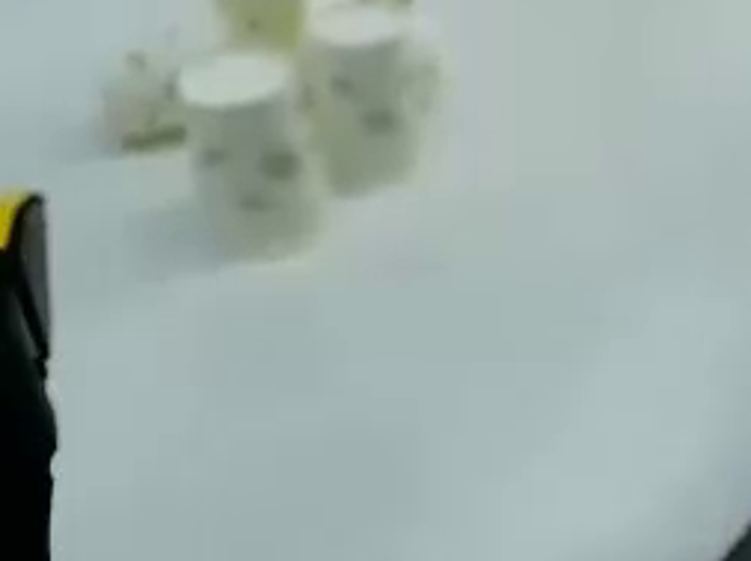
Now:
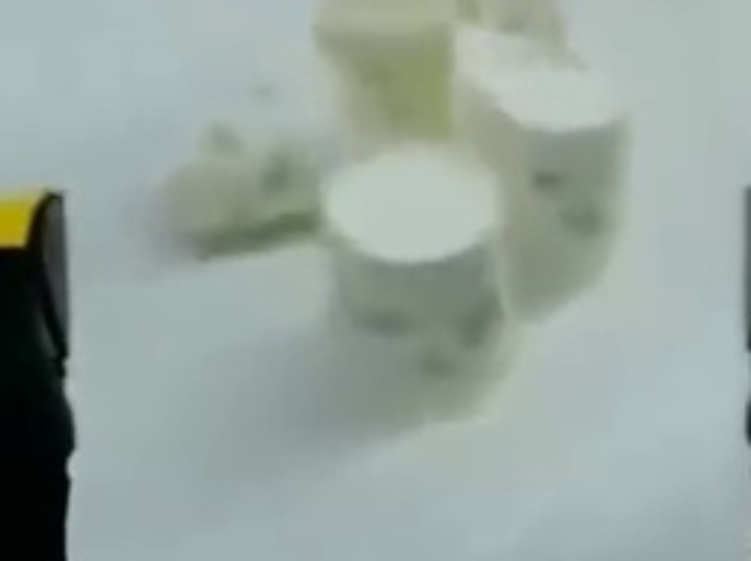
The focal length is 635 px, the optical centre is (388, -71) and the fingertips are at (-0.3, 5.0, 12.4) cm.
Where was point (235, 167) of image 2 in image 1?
[142, 83]
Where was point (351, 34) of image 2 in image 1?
out of view
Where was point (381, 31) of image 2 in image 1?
out of view
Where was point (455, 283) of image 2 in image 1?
[250, 129]
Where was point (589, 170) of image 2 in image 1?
[377, 79]
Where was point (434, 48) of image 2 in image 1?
[292, 5]
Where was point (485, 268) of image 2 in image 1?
[273, 123]
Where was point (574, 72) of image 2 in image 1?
[389, 15]
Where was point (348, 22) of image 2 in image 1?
out of view
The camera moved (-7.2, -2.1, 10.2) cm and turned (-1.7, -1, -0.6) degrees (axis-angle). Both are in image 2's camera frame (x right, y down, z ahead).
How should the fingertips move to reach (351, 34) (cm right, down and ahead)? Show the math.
Same point in image 1: out of view, so can't triangulate
Estimated depth ≈ 27.4 cm
Right of the camera = (x - centre x) × depth / focal length = (351 - 388) × 27.4 / 635 = -1.6 cm
Down from the camera = (y - centre y) × depth / focal length = (34 - (-71)) × 27.4 / 635 = 4.5 cm
From the fingertips = (right, down, depth) - fingertips = (-1.6, 4.5, 27.4) - (-0.3, 5.0, 12.4) = (-1.3, -0.5, 15.0) cm
Between the fingers? no
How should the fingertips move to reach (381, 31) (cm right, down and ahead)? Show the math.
Same point in image 1: out of view, so can't triangulate
Estimated depth ≈ 27.4 cm
Right of the camera = (x - centre x) × depth / focal length = (381 - 388) × 27.4 / 635 = -0.3 cm
Down from the camera = (y - centre y) × depth / focal length = (31 - (-71)) × 27.4 / 635 = 4.4 cm
From the fingertips = (right, down, depth) - fingertips = (-0.3, 4.4, 27.4) - (-0.3, 5.0, 12.4) = (0.0, -0.6, 15.0) cm
Between the fingers? no
